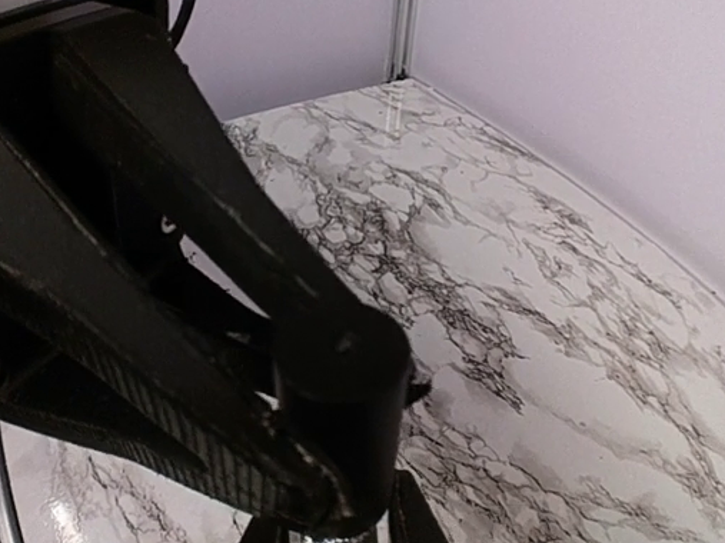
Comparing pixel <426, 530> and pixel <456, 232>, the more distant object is pixel <456, 232>.
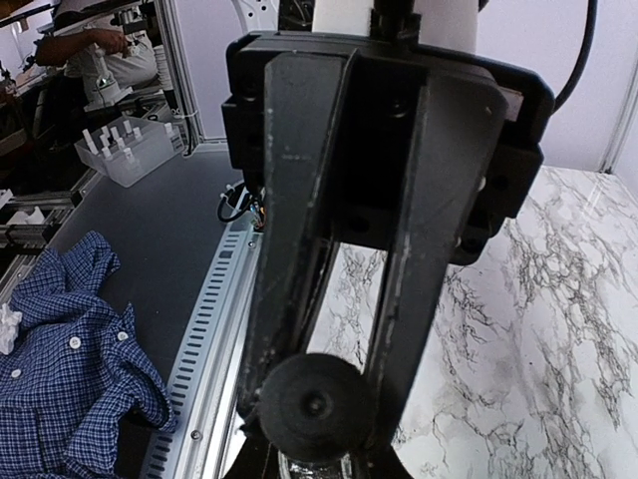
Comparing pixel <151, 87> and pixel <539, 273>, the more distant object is pixel <151, 87>.
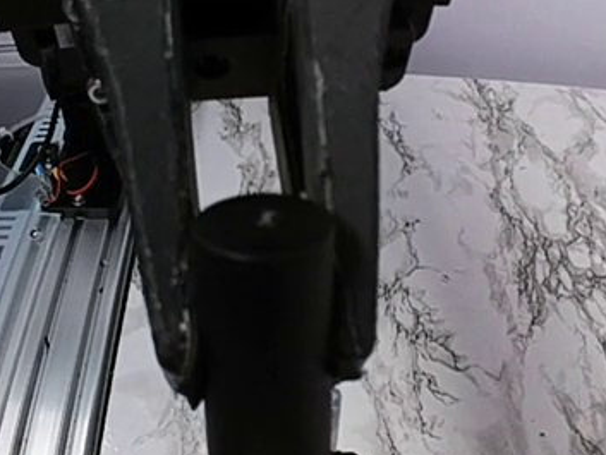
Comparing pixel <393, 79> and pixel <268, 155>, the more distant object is pixel <268, 155>.
